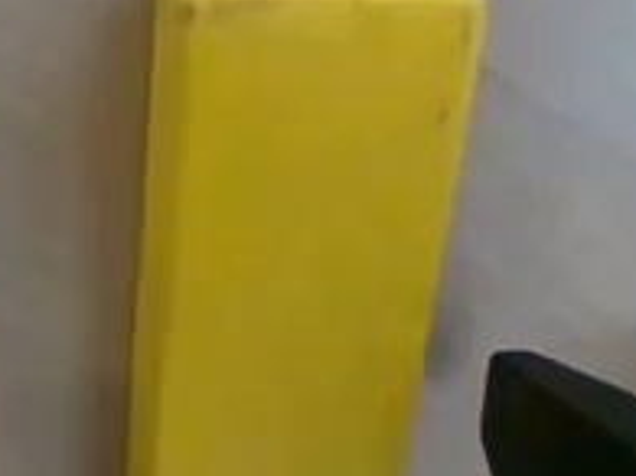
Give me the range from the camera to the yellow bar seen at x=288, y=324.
9.5 centimetres
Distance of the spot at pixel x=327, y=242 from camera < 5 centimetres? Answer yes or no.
no
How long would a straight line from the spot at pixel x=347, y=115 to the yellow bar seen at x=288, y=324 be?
1.9 centimetres
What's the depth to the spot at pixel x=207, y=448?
9.8 centimetres
